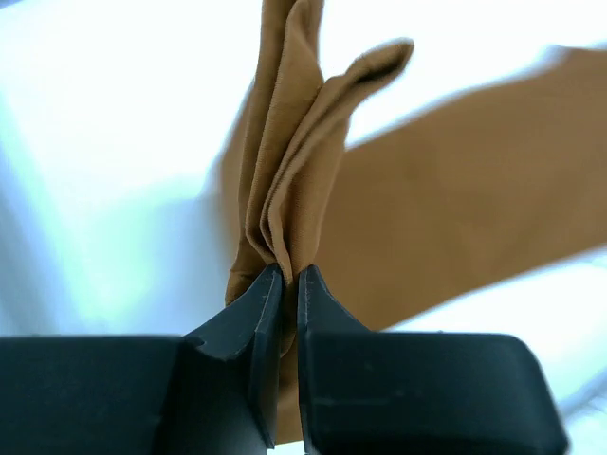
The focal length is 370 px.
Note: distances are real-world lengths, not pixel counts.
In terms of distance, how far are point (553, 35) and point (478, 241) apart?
0.275 m

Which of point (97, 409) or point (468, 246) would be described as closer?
point (97, 409)

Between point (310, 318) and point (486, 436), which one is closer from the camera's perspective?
point (486, 436)

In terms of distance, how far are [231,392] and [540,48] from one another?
536 mm

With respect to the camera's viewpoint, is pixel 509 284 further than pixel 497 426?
Yes

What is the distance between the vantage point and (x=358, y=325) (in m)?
0.083

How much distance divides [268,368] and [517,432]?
0.075 meters

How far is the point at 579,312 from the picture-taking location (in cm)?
44.9

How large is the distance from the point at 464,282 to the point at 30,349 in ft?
1.373

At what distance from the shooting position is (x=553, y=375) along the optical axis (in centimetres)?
44.1

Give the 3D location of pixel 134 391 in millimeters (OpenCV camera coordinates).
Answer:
(-15, 14, 32)

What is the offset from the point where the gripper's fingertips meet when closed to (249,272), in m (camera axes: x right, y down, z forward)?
(-0.019, 0.001, 0.015)

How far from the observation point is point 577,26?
0.453 m

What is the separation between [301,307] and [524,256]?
1.352 ft

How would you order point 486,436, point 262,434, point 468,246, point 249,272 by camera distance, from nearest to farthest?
point 486,436 < point 262,434 < point 249,272 < point 468,246

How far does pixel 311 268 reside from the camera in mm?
136

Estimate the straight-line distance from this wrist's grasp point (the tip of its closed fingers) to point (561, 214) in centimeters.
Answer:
42.1

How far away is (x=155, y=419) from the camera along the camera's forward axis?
3.5 cm

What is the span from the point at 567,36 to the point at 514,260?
0.931ft

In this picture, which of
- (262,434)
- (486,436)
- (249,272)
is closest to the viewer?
(486,436)

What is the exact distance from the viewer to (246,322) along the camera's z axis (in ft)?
0.286

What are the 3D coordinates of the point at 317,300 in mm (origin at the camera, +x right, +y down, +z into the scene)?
(3, 19, 103)

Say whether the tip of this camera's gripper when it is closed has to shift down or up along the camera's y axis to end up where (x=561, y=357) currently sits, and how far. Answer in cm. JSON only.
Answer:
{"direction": "down", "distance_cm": 13.5}

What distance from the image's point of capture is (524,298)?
43.3 centimetres

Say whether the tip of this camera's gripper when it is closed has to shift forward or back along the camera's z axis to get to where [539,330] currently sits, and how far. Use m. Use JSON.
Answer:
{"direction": "forward", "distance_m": 0.291}

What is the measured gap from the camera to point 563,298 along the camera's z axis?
44.6 cm

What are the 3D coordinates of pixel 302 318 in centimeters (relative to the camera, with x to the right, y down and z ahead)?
(-0.1, 2.1, 9.0)
